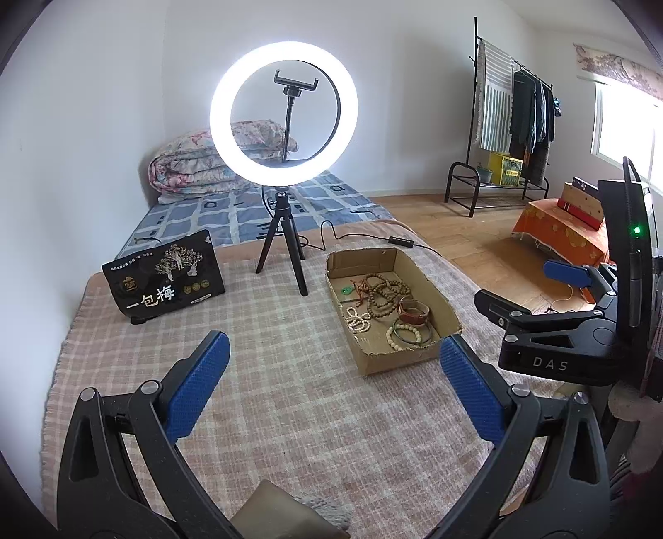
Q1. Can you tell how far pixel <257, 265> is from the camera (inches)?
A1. roughly 23.6 in

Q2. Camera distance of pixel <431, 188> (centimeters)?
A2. roughly 219.1 cm

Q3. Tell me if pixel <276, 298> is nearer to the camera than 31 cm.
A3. no

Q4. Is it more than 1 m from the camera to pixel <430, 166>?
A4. yes

